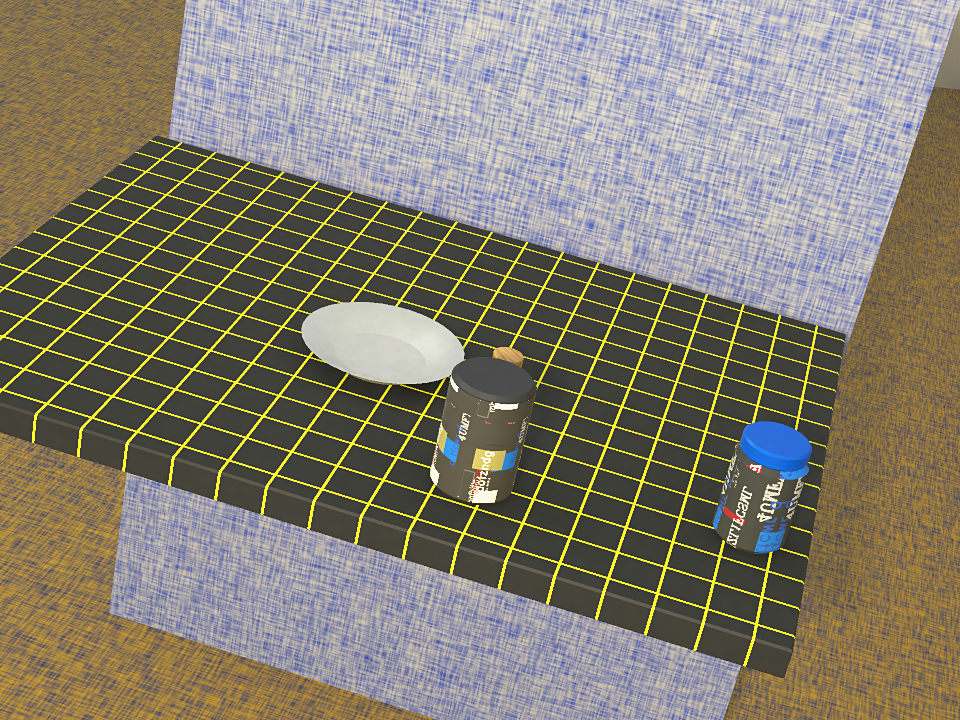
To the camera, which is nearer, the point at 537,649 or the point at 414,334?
the point at 414,334

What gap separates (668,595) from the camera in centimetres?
152.1

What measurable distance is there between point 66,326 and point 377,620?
87.0 centimetres

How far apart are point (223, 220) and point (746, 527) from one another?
707 millimetres

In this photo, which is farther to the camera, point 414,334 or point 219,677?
point 219,677

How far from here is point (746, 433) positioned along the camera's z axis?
1.577 metres

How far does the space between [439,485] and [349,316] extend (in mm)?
290

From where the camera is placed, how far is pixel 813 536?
3.116 metres

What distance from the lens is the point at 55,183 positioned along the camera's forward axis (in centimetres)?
373.9

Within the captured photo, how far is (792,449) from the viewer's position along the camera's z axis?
1.568 meters

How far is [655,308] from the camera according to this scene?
2.001 m

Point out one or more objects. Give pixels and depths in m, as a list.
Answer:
- jar (762,487): 1.566 m

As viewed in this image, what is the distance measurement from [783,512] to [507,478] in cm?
24.0

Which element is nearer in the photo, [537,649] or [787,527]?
[787,527]

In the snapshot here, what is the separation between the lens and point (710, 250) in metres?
2.117

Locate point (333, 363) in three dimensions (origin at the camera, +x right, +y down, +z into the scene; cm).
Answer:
(-13.7, 0.3, 171.8)

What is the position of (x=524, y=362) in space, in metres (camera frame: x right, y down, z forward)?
(0.044, 0.002, 1.831)

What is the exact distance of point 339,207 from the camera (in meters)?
2.070
